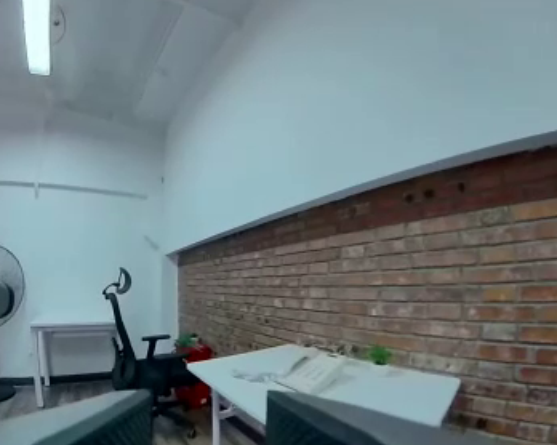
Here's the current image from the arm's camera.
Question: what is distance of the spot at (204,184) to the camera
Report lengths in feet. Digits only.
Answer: 6.0

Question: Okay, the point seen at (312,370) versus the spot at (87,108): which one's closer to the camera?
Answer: point seen at (312,370)

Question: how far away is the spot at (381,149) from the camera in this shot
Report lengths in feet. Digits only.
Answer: 2.9

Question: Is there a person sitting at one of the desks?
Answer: No, nobody is there.

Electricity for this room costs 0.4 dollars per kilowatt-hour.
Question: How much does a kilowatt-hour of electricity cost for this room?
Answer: 0.4 dollars

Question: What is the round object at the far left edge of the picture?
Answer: A fan

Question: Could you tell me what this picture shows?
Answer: It shows an office-like room with white tables, a black swivel chair, a fan, and a wall that is part exposed brick and part plain white.

